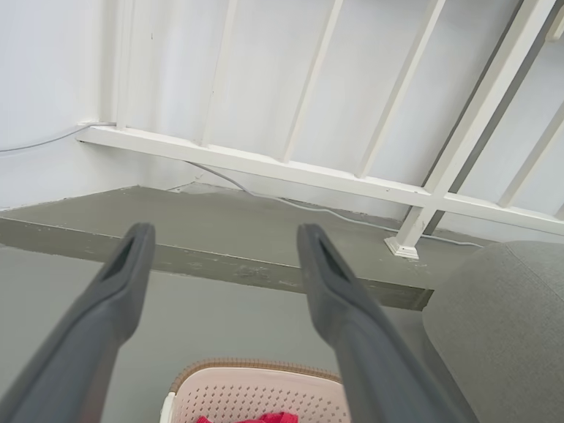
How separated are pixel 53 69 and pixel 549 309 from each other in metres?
0.870

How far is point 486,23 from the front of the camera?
0.876 meters

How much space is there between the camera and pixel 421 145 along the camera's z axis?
101.4 cm

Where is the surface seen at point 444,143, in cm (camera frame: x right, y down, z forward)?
(41.8, -17.8, 102.3)

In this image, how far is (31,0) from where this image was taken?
50.5 cm

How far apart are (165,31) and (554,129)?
0.892 meters

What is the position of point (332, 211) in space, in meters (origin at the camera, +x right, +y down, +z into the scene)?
(0.142, -0.002, 1.087)

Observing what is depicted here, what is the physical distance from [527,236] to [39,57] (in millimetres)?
1329

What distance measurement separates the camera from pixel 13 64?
0.529 m

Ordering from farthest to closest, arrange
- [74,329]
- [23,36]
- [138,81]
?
[138,81] → [23,36] → [74,329]

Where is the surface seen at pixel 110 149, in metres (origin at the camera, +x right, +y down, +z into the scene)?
(-0.399, -0.147, 0.780)

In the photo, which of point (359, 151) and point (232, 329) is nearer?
point (232, 329)

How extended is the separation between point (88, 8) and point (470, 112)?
0.811 metres

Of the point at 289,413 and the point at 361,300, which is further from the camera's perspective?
the point at 289,413

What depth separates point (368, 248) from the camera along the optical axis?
97.6 cm

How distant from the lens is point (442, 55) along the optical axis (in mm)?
900

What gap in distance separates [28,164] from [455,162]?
3.051 ft

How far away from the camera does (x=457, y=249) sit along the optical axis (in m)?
1.110

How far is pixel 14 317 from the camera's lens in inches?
21.20

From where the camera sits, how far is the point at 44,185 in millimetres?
688

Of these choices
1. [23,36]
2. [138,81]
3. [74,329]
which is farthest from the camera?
[138,81]

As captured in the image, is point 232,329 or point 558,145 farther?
point 558,145
